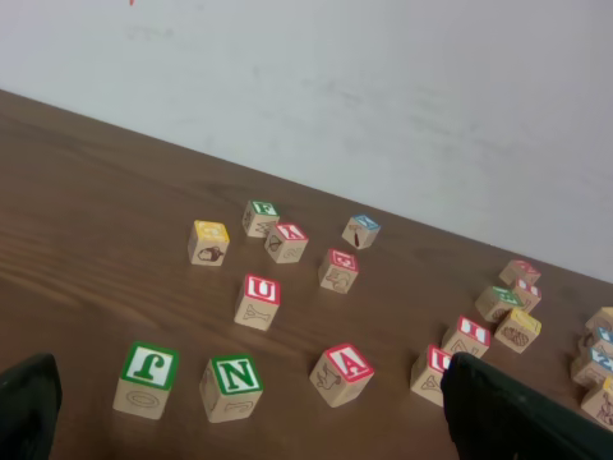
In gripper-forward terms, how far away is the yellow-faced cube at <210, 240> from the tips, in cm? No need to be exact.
27
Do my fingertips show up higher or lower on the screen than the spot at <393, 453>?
higher
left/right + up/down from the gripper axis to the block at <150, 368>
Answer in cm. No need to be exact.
6 to the left, 11 down
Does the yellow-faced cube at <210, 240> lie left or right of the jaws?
left
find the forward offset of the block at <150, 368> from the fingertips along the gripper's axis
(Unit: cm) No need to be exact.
12
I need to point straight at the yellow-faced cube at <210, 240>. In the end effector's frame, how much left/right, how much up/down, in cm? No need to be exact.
3 to the left, 11 down
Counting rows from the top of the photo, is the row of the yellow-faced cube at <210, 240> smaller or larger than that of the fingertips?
smaller
